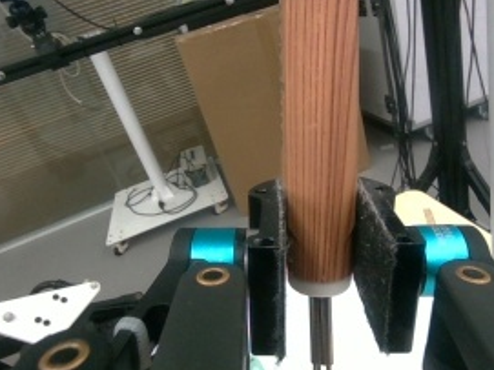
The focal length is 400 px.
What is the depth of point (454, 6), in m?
1.098
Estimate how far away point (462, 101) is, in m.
1.257
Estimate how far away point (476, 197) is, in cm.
135.9
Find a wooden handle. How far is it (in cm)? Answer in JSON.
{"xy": [318, 2], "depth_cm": 8.2}
